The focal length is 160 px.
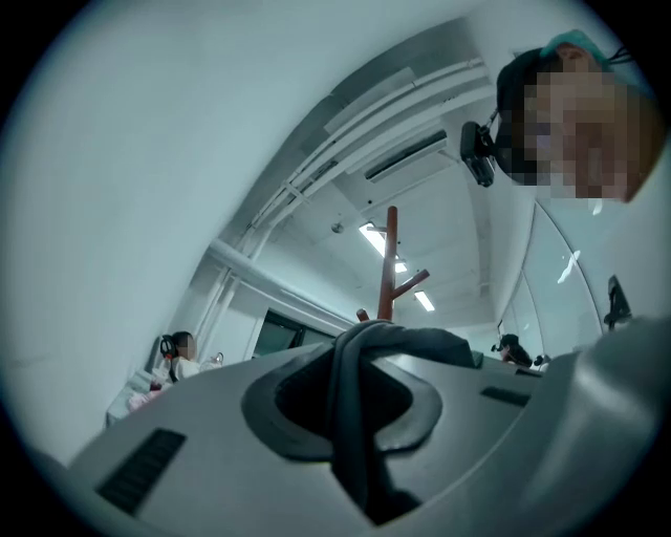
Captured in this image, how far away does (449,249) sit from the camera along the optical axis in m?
2.485

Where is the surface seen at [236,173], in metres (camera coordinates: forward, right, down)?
(0.750, -0.576, -0.544)

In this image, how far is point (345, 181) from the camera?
1.849 m

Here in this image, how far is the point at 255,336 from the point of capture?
73.12 inches

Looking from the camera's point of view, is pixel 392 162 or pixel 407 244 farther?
pixel 407 244

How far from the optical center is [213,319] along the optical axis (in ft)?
4.841

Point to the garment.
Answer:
(356, 430)

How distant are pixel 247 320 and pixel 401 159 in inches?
97.23

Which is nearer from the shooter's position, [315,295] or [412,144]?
[412,144]

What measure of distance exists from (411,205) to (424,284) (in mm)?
2276

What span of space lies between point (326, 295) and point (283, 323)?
2.885 feet

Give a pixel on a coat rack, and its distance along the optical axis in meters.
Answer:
[390,276], 0.358 meters

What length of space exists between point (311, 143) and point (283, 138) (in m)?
0.571

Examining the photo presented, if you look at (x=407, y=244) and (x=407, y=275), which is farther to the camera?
(x=407, y=275)

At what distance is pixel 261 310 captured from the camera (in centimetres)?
201.6

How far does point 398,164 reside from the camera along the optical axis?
1223mm

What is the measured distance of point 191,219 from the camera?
57.8 centimetres

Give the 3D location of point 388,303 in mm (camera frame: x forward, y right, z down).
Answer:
(330, 115, 80)

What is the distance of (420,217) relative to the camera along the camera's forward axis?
6.883 feet
